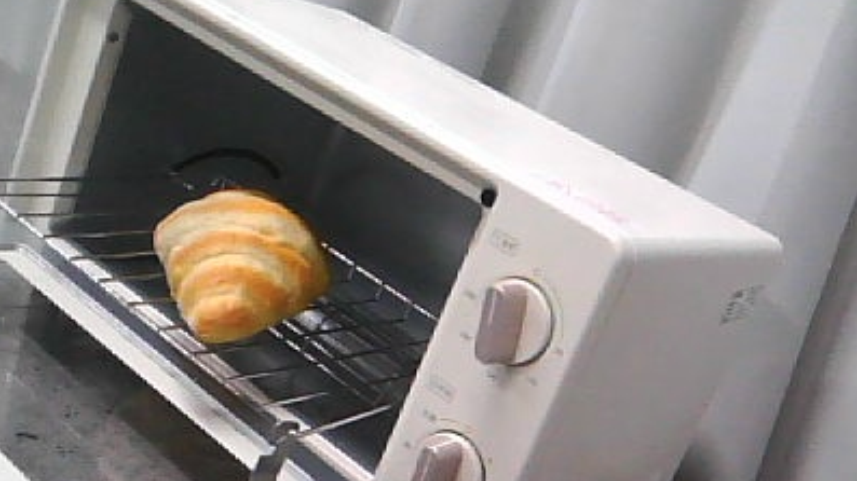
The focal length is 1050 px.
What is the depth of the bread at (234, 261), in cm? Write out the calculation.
Real span ≈ 7.1 cm
Opposite edges: (171, 292), (307, 227)
Apparent span = √((307 − 171)² + (292 − 227)²) = 151 px
Depth = focal length × real span / apparent span = 1050 × 7.1 / 151 = 49.4 cm
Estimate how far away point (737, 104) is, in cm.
67.4
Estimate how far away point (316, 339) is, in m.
0.644
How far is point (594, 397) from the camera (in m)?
0.457
